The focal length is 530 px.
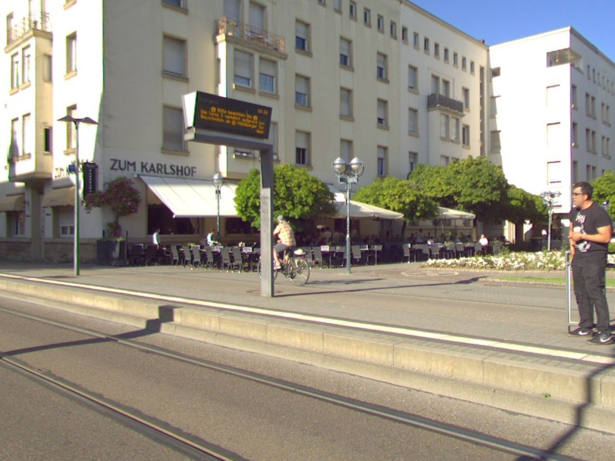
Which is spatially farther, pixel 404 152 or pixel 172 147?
pixel 404 152

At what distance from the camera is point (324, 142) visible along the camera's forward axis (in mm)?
33253

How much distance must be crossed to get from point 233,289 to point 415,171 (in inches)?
1215

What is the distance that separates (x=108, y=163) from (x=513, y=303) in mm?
19380

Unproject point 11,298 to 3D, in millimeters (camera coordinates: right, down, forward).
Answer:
(-6795, 1535, 12859)

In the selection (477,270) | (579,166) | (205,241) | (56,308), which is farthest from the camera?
(579,166)

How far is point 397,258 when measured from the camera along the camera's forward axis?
26323mm

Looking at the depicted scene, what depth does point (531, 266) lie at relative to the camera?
715 inches

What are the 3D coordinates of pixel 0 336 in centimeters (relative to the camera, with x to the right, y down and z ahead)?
(-454, 153, 831)

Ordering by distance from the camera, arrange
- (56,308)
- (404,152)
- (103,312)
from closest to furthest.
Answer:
(103,312), (56,308), (404,152)

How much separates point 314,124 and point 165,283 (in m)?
20.6

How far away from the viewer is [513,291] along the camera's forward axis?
12.1 meters

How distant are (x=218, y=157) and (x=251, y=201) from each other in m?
6.97

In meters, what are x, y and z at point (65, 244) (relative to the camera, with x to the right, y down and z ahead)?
(-11.36, 0.65, 26.05)

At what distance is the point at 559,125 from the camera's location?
146 feet

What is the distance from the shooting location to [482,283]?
47.8 feet

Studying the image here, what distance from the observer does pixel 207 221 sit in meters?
27.2

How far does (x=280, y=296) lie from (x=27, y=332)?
14.1ft

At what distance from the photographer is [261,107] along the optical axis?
985 cm

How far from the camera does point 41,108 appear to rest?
27.1 meters

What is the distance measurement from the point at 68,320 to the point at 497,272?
1292cm

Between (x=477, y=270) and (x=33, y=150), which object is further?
(x=33, y=150)

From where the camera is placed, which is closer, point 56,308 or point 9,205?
point 56,308
